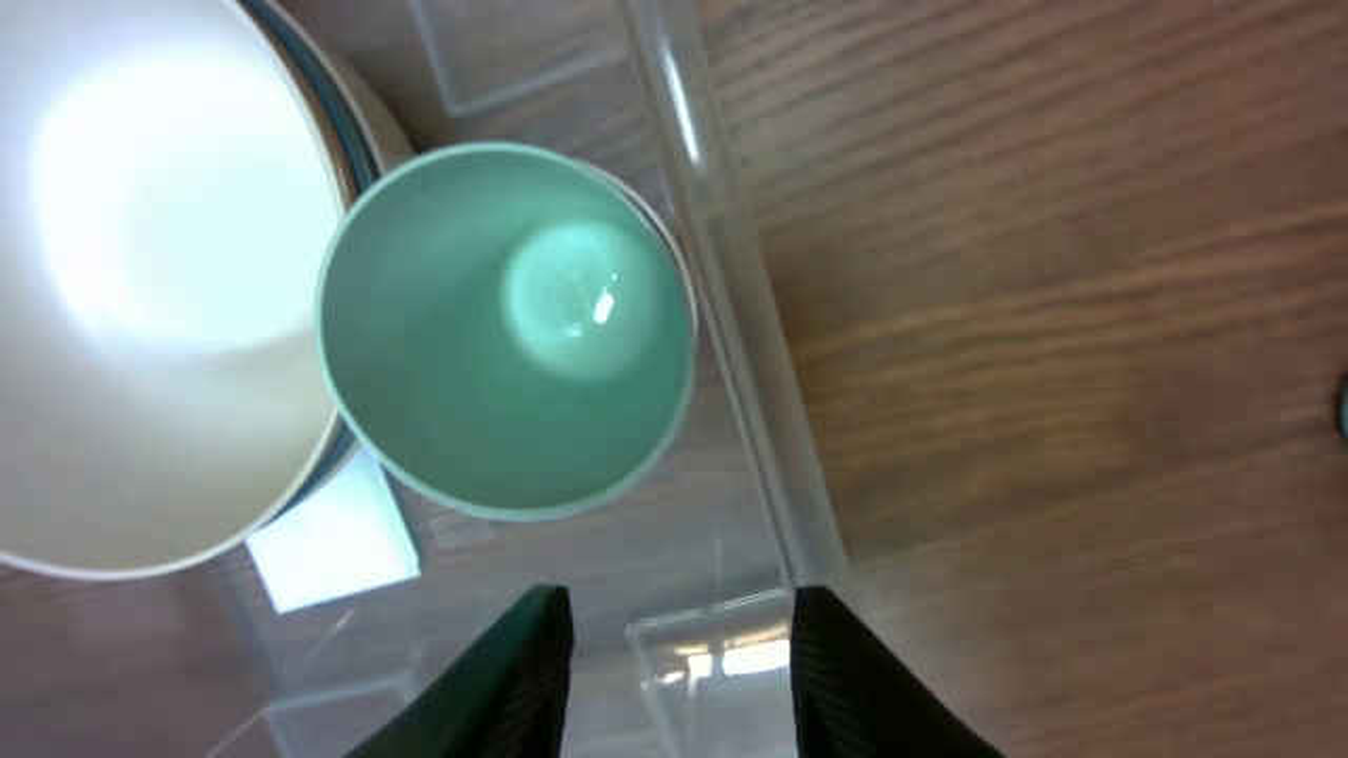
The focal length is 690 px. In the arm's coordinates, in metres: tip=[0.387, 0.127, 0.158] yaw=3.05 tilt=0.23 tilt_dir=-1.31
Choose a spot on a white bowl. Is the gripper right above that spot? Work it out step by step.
White bowl: at (171, 196)
Going straight down, the gripper lands at: (706, 378)
Gap right in the image ≈ -0.183 m
Gap up in the image ≈ 0.066 m
Image right, in the arm's axes = (cos(yaw), sin(yaw)) = (cos(3.05), sin(3.05)) = (-0.996, 0.091)
Image up, in the arm's axes = (-sin(yaw), cos(yaw)) = (-0.091, -0.996)
Move = gap right * image right + gap up * image up = -0.183 * (-0.996, 0.091) + 0.066 * (-0.091, -0.996) = (0.176, -0.082) m
Target = tip + move = (0.387, 0.127) + (0.176, -0.082) = (0.563, 0.045) m
Distance to move = sqrt(0.176^2 + (-0.082)^2) = 0.194 m
Lined up (within 0.02 m)? 0.194 >= 0.02, so no
